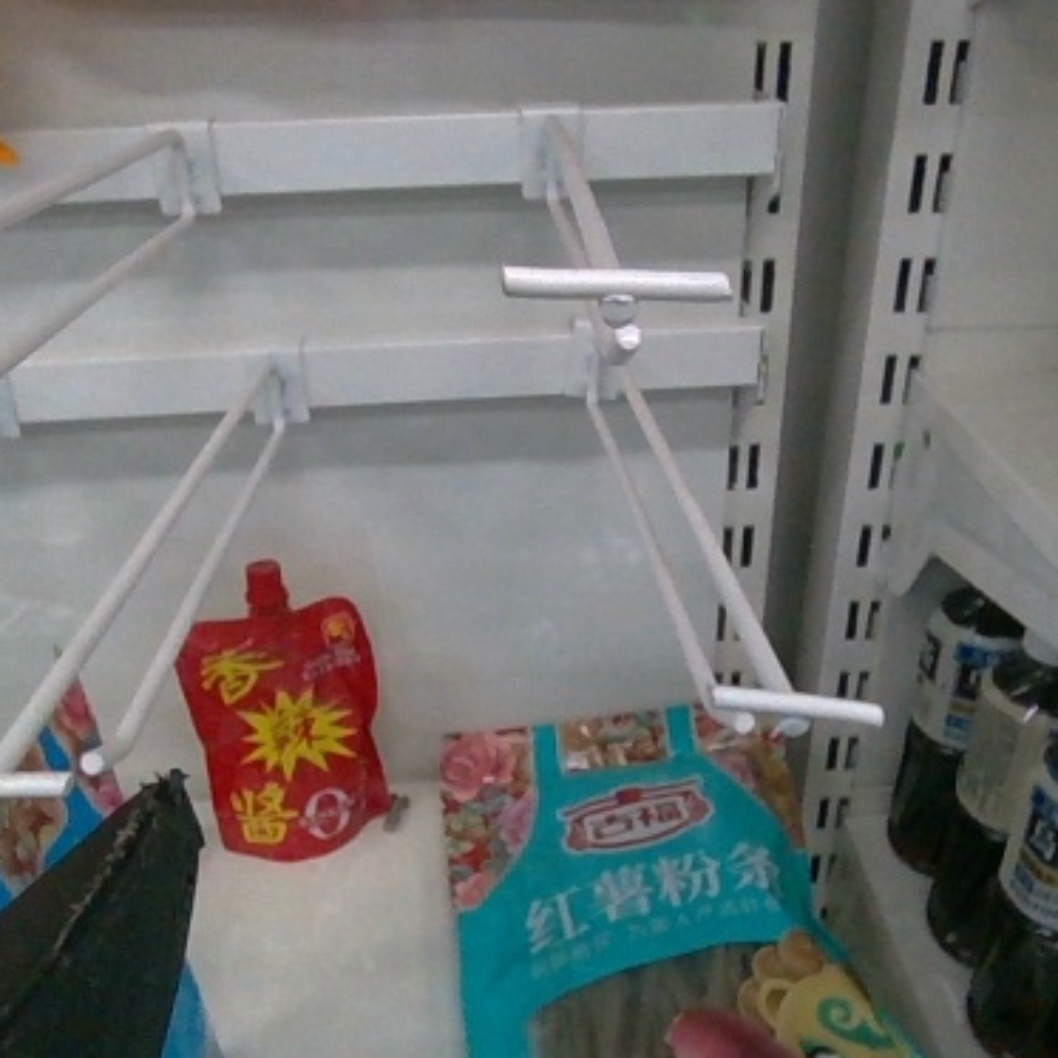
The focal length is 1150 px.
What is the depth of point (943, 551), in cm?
56.0
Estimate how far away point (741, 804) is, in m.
0.59
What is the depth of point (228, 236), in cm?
50.5
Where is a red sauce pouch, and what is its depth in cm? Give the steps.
Position in the image: (285, 744)
Edge pixels: (197, 734), (375, 686)
Size in the image = √((375 − 197)² + (734 − 686)²) = 184 px
Actual size ≈ 9.3 cm
Depth = focal length × actual size ÷ size in the image = 1150 × 9.3 ÷ 184 = 58.1 cm
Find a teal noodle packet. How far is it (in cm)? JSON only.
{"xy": [687, 968], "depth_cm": 49.4}
